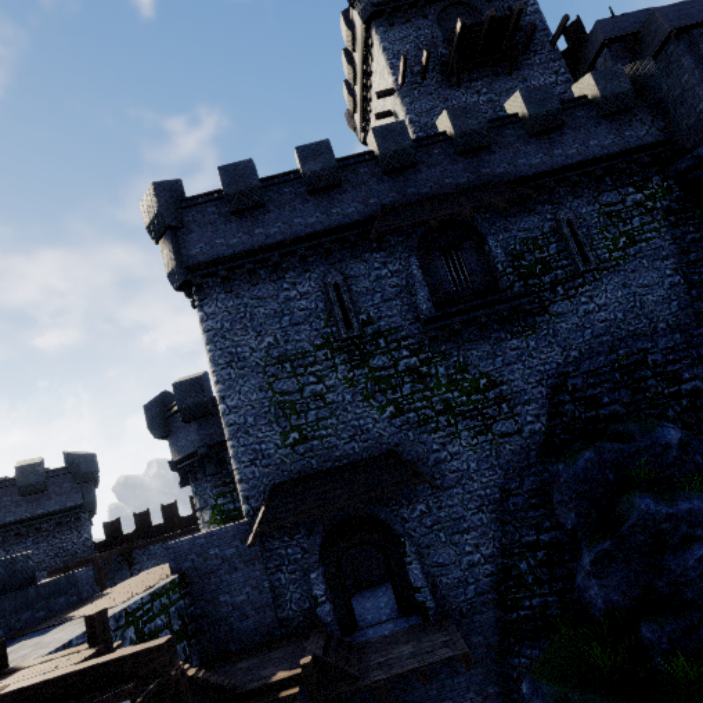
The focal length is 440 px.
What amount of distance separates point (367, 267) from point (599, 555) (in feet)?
39.2

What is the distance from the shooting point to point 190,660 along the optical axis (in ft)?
41.7

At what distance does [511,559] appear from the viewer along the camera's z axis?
1402 cm

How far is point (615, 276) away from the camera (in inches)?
660

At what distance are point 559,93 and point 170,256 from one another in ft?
75.8

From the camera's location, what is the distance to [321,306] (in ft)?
54.6

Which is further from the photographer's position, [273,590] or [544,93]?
[544,93]

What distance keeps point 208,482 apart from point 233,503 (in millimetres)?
1713

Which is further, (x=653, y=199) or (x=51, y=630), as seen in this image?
(x=653, y=199)

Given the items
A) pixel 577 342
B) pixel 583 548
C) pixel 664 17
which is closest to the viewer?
pixel 583 548

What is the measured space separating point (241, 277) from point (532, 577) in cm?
1444

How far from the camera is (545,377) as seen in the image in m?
15.8

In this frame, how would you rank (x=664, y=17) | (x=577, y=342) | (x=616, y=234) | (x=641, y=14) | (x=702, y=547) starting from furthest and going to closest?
1. (x=641, y=14)
2. (x=664, y=17)
3. (x=616, y=234)
4. (x=577, y=342)
5. (x=702, y=547)

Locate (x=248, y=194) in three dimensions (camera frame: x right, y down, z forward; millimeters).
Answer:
(-3811, -5771, 16959)

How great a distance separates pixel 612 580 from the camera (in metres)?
11.2

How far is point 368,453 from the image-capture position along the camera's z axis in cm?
1523

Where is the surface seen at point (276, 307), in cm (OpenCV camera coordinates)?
(-279, -157, 1667)

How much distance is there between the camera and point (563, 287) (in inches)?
657

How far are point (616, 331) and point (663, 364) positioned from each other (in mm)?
1904

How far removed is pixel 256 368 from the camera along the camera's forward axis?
16.1 meters

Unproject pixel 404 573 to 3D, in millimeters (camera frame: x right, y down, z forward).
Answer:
(1861, 7764, 14906)

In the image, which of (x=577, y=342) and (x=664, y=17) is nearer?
(x=577, y=342)

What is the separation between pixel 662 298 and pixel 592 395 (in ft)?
16.0
